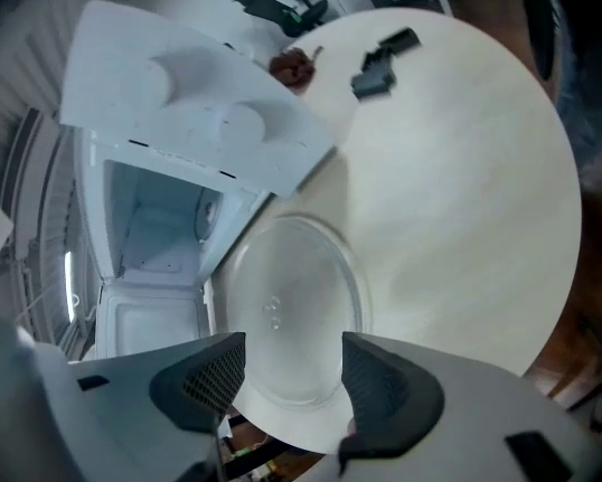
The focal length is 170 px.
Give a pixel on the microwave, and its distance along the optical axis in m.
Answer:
(158, 226), 0.396 m

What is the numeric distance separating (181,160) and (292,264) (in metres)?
0.179

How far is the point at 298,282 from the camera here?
0.662ft

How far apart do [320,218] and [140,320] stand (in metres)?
0.400

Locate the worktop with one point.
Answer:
(461,190)

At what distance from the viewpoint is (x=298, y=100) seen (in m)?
0.125

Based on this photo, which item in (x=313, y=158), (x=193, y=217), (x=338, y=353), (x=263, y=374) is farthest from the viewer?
(x=193, y=217)

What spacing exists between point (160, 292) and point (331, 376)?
1.246ft

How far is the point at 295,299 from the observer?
199mm

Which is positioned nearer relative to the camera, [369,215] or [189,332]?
[369,215]

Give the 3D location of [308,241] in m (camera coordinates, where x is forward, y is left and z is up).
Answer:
(0.203, -0.009, 0.000)

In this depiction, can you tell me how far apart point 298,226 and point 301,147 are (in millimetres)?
96

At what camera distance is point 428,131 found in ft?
0.412

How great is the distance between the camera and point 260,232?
0.273 meters

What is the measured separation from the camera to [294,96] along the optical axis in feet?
0.398

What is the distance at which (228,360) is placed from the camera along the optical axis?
7.0 centimetres

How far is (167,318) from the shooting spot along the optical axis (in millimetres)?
284

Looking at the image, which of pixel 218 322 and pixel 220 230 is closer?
pixel 220 230

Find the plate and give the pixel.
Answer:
(294,293)

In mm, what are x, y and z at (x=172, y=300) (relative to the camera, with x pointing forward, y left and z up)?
(310, 291, -133)
